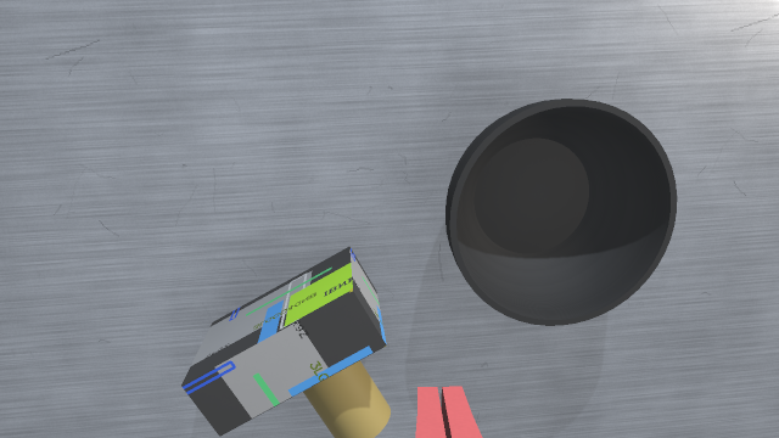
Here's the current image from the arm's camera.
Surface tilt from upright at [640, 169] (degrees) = 14
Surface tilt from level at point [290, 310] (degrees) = 90
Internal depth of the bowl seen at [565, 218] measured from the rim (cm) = 4.1
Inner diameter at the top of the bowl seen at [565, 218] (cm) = 9.1
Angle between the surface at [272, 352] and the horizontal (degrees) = 0
